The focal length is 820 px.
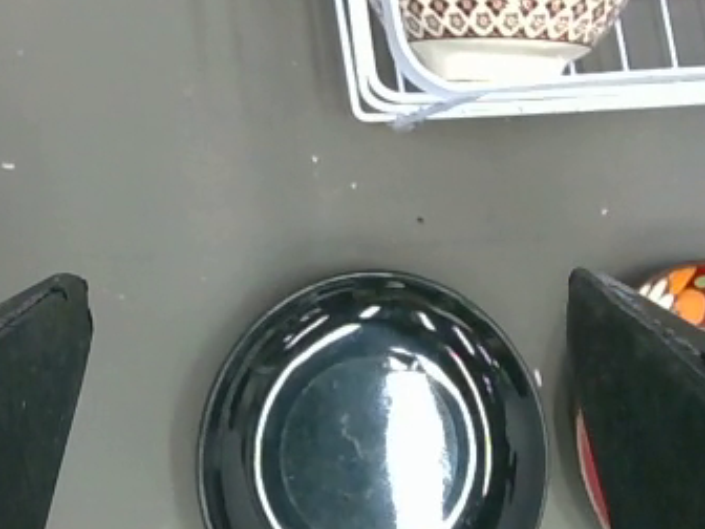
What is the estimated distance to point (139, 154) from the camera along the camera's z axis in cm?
34.2

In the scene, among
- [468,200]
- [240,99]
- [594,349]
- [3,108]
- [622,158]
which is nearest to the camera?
[594,349]

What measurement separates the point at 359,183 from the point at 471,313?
7.6cm

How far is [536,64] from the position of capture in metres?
0.301

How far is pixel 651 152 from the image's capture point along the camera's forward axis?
421 mm

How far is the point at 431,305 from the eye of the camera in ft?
1.163

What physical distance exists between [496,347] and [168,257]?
14.5 cm

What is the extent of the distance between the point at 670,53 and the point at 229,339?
27.5 centimetres

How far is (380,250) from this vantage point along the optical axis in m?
0.370

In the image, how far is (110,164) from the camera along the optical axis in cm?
33.8

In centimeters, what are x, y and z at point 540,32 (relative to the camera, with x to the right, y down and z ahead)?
(6.8, -8.4, 29.3)

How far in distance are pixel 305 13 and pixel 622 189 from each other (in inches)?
7.08

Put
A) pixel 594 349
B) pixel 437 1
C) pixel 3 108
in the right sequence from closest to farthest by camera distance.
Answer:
pixel 594 349
pixel 437 1
pixel 3 108

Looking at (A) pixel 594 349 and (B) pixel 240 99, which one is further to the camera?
(B) pixel 240 99

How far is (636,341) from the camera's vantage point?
0.117 m

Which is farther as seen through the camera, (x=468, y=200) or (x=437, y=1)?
(x=468, y=200)

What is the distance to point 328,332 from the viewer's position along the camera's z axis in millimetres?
343

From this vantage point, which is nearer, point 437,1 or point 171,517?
point 437,1

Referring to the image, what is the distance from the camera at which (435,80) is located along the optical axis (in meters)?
0.272

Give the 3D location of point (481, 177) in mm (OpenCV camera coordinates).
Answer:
(61, -42, 390)

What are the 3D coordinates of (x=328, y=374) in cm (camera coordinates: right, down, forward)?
(-1.0, 4.5, 34.6)

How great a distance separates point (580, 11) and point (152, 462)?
0.778 ft

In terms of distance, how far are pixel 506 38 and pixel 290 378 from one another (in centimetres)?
15.8
